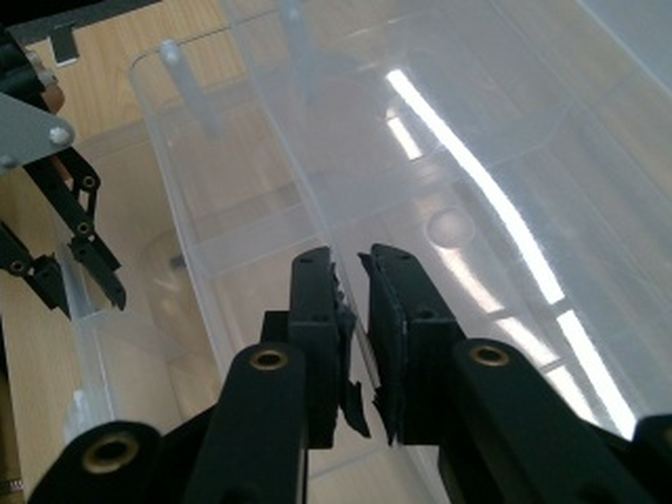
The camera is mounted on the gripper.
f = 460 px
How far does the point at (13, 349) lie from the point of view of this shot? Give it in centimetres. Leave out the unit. 29.8
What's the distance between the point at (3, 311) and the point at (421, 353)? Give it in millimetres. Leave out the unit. 342
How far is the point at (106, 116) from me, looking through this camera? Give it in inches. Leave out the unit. 14.9
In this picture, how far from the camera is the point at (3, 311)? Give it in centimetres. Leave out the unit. 30.9
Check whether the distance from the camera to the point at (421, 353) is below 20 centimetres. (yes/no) Yes.
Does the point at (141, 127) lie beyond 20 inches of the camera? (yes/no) No.
